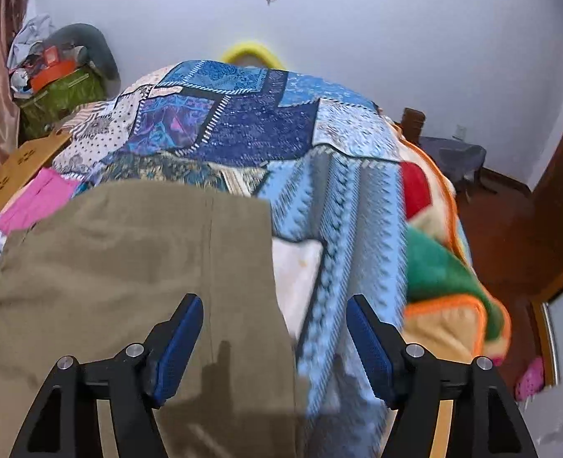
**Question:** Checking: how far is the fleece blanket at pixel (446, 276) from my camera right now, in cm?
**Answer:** 22.6 cm

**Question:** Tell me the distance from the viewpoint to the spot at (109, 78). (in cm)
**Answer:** 115.9 cm

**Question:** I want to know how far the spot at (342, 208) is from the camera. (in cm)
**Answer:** 29.2 cm

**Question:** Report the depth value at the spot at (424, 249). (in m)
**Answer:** 0.249 m

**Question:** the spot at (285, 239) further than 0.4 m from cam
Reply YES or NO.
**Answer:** NO

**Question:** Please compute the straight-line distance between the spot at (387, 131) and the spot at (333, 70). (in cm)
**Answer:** 102.6 cm

